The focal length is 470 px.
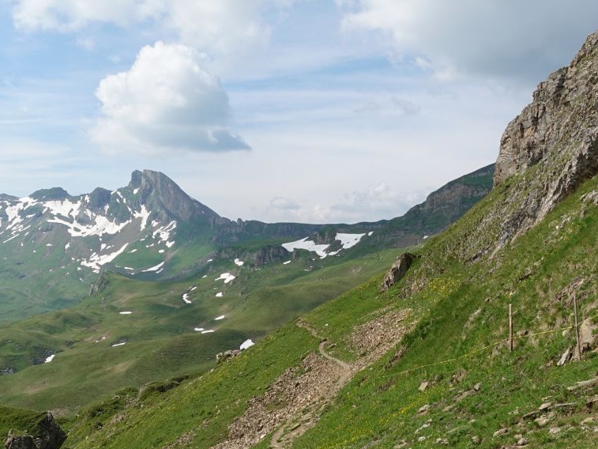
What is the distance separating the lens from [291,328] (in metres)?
77.2

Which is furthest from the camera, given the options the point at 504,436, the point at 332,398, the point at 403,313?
the point at 403,313

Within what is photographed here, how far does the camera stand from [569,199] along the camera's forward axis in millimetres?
44221

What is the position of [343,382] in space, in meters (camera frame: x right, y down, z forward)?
(4.31, 15.21, 44.87)

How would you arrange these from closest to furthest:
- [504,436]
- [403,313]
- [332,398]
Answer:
[504,436] < [332,398] < [403,313]

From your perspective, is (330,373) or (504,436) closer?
(504,436)

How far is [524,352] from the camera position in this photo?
25.8 metres

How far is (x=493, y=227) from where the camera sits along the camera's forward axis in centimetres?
6177

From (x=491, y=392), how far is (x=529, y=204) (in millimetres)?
36317

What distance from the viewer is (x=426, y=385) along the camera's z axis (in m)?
31.1

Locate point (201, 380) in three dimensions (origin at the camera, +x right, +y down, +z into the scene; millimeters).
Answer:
(-15334, 24897, 76058)

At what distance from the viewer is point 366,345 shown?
5231 cm

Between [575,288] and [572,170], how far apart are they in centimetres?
2574

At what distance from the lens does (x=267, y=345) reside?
243 ft

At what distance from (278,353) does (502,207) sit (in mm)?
37240

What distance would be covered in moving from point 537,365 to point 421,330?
1653cm

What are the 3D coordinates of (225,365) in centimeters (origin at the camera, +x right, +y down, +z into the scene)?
(-1159, 2256, 7597)

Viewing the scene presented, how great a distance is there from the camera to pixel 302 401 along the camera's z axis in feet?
151

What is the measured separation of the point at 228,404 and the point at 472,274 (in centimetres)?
3130

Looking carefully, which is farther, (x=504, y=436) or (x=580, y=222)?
(x=580, y=222)

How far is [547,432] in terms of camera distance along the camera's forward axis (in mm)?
16450

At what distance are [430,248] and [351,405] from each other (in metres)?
44.0
